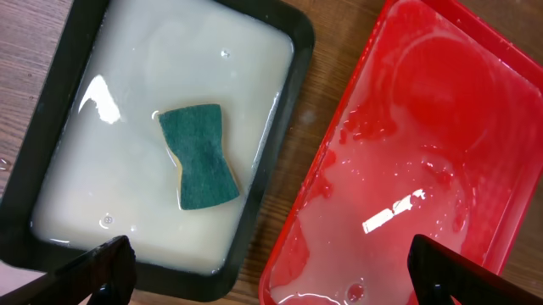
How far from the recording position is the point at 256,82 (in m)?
0.273

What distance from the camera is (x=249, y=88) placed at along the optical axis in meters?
0.272

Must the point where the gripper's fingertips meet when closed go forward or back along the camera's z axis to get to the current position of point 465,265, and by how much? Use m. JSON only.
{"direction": "back", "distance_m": 0.025}

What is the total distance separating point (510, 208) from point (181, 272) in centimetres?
41.7

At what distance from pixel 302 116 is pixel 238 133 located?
0.068 metres

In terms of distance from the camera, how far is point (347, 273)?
30.8 centimetres

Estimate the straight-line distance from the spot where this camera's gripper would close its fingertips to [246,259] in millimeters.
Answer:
200

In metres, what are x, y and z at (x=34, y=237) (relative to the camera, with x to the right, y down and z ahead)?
(-0.202, 0.072, 0.231)

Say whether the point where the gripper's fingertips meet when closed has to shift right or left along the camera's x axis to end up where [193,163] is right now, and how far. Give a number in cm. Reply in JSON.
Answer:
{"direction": "left", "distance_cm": 7.3}

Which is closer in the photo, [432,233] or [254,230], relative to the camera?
[254,230]

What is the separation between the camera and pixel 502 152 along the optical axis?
35.5 cm

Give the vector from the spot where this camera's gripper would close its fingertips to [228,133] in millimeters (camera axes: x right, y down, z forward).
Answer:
(-42, -53, 173)

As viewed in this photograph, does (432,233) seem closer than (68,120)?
No

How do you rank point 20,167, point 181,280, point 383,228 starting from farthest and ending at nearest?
point 383,228 > point 181,280 > point 20,167

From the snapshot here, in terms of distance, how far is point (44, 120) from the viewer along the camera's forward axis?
22.6cm

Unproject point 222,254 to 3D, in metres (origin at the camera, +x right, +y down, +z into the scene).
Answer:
(-0.049, 0.101, 0.273)

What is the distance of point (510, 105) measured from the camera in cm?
35.4

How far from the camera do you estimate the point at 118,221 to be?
0.816 feet

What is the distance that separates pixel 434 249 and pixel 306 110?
8.62 inches

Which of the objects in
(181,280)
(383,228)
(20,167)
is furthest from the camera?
(383,228)

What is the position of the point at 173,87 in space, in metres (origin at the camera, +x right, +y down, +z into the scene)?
(-0.092, -0.061, 0.255)

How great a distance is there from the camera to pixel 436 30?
321 mm

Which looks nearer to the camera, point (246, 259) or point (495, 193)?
point (246, 259)

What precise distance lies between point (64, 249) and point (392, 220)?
33.1cm

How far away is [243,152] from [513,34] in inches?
14.93

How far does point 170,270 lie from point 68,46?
0.218 m

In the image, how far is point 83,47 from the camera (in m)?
0.234
